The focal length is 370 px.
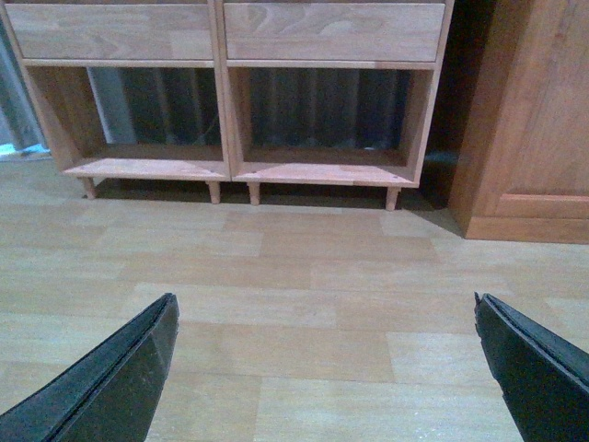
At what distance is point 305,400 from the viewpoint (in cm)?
64.1

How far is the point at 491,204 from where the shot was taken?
1.002 meters

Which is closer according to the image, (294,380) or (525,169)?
(294,380)

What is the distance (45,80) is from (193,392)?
41.52 inches

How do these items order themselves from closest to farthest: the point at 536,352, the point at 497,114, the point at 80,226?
the point at 536,352, the point at 497,114, the point at 80,226

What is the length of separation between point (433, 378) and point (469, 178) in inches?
23.45

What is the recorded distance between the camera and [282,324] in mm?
789

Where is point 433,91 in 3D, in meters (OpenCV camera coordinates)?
(0.376, -0.360, 0.982)

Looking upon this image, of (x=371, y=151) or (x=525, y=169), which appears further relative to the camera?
(x=371, y=151)

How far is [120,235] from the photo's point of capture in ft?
3.534

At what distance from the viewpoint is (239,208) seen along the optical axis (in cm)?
121.4

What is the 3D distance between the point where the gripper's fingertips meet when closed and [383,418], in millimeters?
612

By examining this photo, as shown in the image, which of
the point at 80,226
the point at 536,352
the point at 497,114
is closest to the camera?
the point at 536,352

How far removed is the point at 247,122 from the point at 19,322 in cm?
85.6

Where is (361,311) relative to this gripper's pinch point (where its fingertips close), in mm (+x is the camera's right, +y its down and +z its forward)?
(142, 172, 721)

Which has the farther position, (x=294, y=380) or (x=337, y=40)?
(x=337, y=40)

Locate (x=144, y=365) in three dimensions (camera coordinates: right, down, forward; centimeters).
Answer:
(-3.3, 3.1, 8.1)

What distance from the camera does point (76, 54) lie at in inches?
39.63

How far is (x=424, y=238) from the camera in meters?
1.056

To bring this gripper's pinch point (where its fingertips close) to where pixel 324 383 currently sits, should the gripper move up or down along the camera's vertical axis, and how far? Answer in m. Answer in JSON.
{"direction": "down", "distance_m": 0.268}

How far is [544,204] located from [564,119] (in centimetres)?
22.9

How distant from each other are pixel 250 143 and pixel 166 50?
448mm

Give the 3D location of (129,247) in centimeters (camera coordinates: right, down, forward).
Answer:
(-46.2, 6.2, 102.2)

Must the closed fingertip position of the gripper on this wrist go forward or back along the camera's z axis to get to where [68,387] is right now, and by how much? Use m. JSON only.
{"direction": "back", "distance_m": 0.034}

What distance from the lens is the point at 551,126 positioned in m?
0.898

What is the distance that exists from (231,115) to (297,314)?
616 mm

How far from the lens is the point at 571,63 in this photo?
82.9 centimetres
